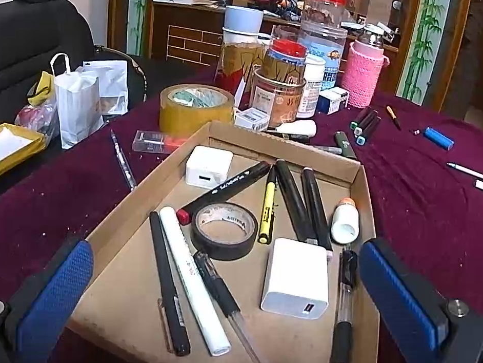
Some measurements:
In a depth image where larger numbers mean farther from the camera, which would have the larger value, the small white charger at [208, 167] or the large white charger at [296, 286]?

the small white charger

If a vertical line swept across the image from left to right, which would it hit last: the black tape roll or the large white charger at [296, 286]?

the large white charger

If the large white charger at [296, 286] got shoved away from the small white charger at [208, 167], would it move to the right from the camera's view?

yes

